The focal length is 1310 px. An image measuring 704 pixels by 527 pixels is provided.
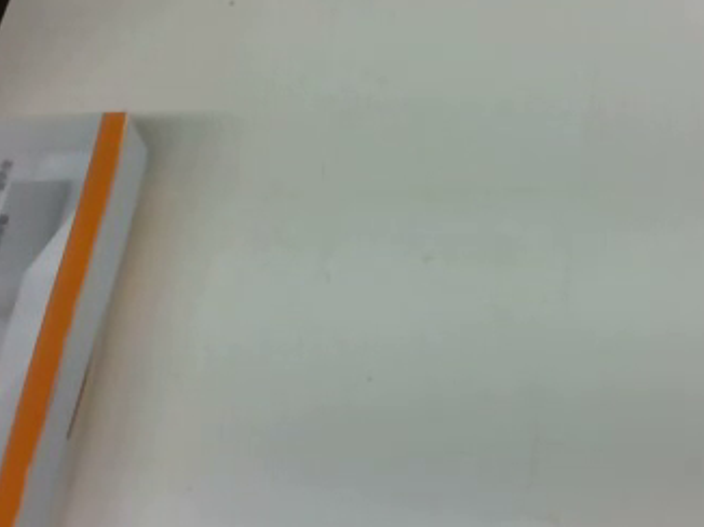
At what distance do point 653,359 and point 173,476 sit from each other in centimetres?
13.5

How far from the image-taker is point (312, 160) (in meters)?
0.42

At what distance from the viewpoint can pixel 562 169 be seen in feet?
1.31

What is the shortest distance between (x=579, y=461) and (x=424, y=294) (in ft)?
0.23

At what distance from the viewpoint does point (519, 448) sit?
0.34 metres

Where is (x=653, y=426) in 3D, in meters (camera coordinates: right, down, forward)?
(0.079, 0.043, 0.342)

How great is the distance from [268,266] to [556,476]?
0.11m

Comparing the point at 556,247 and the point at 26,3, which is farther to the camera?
the point at 26,3

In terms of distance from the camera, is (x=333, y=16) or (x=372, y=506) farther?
(x=333, y=16)

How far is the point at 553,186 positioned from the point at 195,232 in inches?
4.39

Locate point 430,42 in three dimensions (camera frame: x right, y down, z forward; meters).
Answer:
(0.026, -0.074, 0.441)

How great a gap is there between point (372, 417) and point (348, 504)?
0.03 metres

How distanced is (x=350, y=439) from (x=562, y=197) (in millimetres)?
100

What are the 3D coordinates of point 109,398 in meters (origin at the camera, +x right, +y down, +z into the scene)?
(-0.070, 0.039, 0.378)

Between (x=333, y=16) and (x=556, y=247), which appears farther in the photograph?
(x=333, y=16)

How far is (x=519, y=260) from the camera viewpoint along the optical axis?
0.38 meters

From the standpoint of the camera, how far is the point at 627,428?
34.3 cm

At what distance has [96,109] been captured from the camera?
0.45 meters

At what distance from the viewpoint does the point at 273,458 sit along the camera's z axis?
35.6 cm

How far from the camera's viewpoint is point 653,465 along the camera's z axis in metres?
0.34

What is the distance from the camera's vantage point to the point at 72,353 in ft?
1.20
